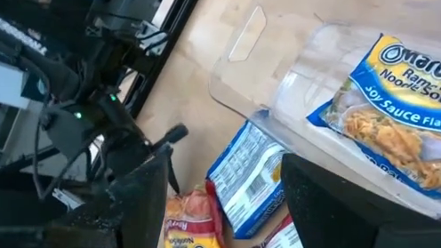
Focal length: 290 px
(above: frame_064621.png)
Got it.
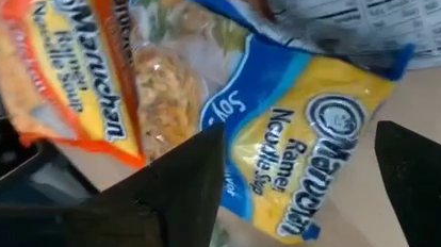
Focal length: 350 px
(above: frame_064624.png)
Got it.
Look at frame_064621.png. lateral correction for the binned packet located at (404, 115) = 0.163 meters right
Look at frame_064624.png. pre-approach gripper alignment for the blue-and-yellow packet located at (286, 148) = 0.003 meters left, 0.013 meters down
